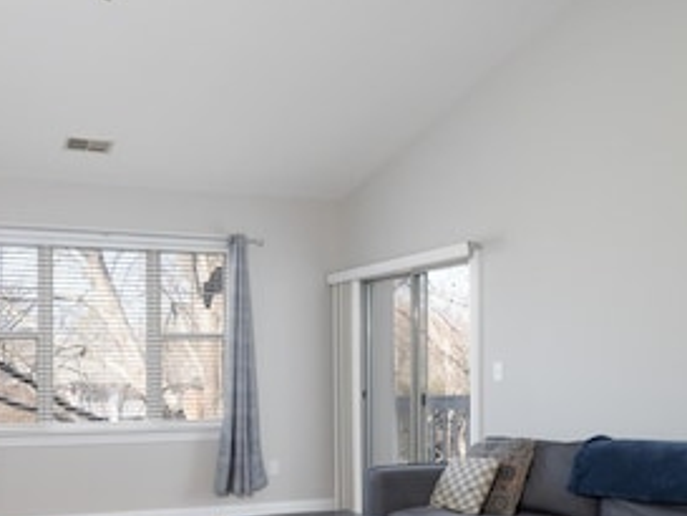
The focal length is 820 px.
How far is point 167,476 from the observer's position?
577 centimetres

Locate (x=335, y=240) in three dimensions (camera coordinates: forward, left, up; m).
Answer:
(6.70, 0.09, 0.11)

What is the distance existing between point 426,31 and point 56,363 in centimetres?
319

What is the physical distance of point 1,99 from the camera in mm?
4686

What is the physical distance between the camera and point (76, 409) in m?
5.56

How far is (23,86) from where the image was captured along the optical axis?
4.61 meters

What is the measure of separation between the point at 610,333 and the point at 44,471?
368 centimetres

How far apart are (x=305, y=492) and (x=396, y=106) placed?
2935 mm

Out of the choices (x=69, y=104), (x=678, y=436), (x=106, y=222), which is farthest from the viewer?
(x=106, y=222)

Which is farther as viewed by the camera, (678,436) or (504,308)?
(504,308)

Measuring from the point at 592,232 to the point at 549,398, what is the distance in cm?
90

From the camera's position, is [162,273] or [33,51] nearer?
[33,51]

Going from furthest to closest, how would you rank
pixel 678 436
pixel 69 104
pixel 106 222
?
pixel 106 222 → pixel 69 104 → pixel 678 436

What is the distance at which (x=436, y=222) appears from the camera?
5.65 m

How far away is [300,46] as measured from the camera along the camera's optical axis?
15.6 feet

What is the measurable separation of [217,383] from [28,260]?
5.49 ft

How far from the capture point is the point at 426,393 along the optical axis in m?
5.82

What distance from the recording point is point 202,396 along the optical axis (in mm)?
6063

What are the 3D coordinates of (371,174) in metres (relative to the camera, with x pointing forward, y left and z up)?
(6.40, -0.17, 0.59)

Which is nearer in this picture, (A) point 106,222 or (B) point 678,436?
(B) point 678,436

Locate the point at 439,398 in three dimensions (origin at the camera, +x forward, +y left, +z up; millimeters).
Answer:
(5717, -632, -983)

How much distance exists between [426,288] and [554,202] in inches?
54.3

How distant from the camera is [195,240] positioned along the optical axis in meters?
6.09
